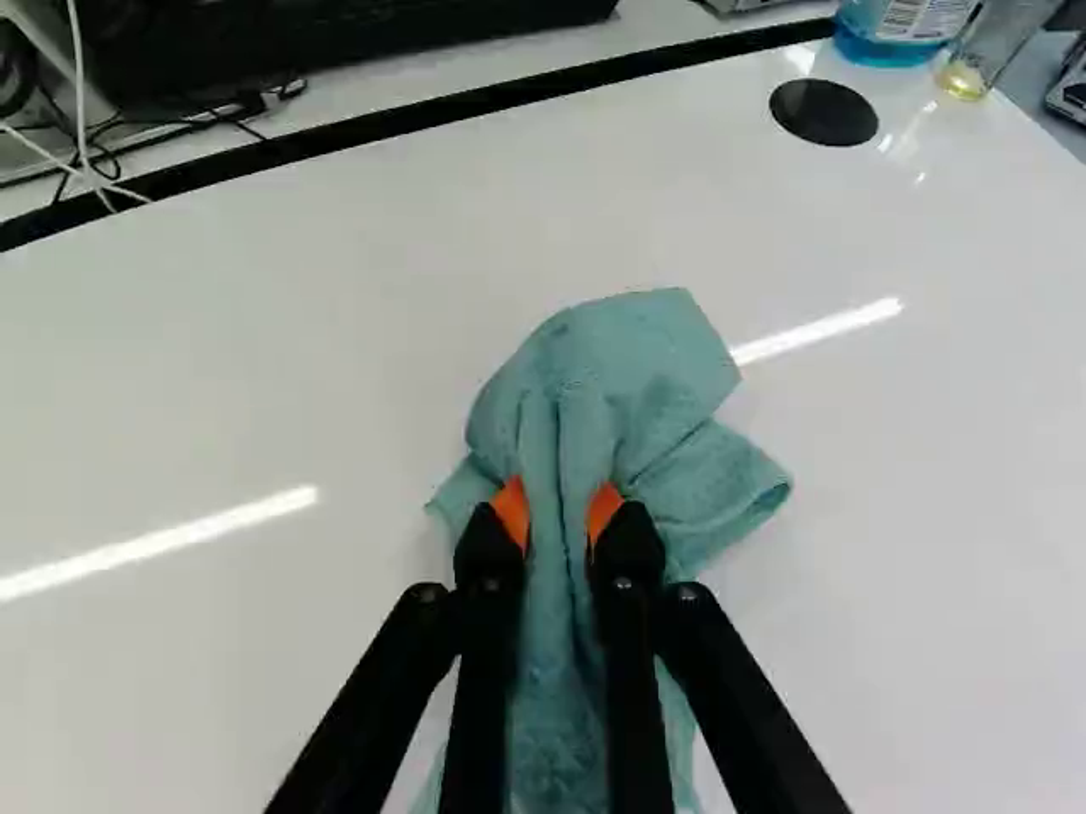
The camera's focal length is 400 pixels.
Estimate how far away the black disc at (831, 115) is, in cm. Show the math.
Real span ≈ 9.0 cm
Edge pixels: (771, 95), (876, 130)
Span in pixels = √((876 - 771)² + (130 - 95)²) = 111 px
Depth = focal length × real span / span in pixels = 400 × 9.0 / 111 = 32.4 cm
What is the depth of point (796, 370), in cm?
24.4
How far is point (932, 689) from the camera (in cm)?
18.1
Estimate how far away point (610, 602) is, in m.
0.116
